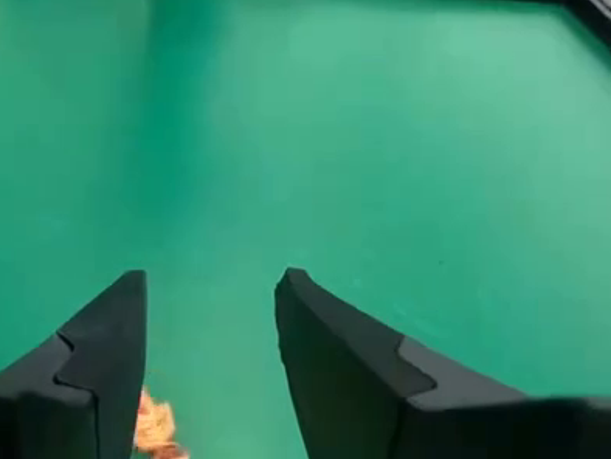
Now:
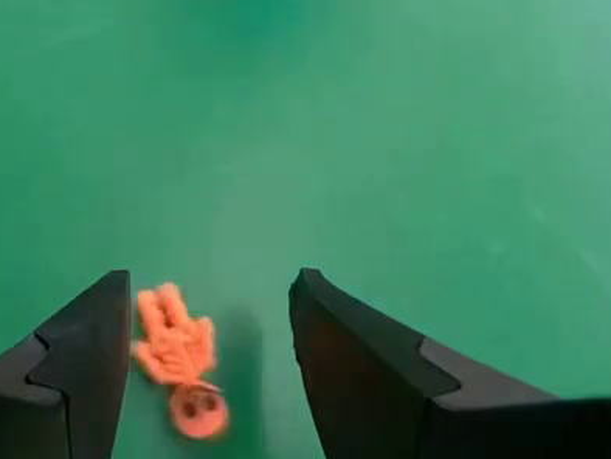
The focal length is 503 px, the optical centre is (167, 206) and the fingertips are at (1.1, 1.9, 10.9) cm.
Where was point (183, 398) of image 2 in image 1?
[160, 454]
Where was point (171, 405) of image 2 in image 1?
out of view
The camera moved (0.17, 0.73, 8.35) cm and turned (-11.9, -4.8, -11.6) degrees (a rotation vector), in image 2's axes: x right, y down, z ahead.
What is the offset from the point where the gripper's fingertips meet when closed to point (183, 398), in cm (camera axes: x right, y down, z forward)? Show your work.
Same point in image 1: (160, 454)
Lens distortion: small
Without the rotation = (160, 454) rotated by (11.9, 4.8, 11.6) degrees = (165, 333)
Parallax in y = 333 - 398 = -65 px
Pixels from centre = 333 - 206 = 127 px
Depth = (focal length * move down - pixels from centre * move ahead) / parallax = (503 * 0.73 - 127 * 8.35) / (-65) = (367.19 - 1060.45) / (-65) = -693.26 / (-65) = 10.7 cm
Right of the camera = (x - centre x) * depth / focal length = (183 - 167) * 10.7 / 503 = 0.3 cm
Down from the camera = (y - centre y) * depth / focal length = (398 - 206) * 10.7 / 503 = 4.1 cm
Offset = (right, down, depth) - fingertips = (0.3, 4.1, 10.7) - (1.1, 1.9, 10.9) = (-0.8, 2.2, -0.2) cm
Between the fingers? no
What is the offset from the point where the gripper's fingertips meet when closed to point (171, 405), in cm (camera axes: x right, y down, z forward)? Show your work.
Same point in image 1: out of view, so can't triangulate
Estimated depth ~ 11.4 cm
Right of the camera = (x - centre x) * depth / focal length = (171 - 167) * 11.4 / 503 = 0.1 cm
Down from the camera = (y - centre y) * depth / focal length = (405 - 206) * 11.4 / 503 = 4.5 cm
Offset = (right, down, depth) - fingertips = (0.1, 4.5, 11.4) - (1.1, 1.9, 10.9) = (-1.0, 2.6, 0.5) cm
Between the fingers? no
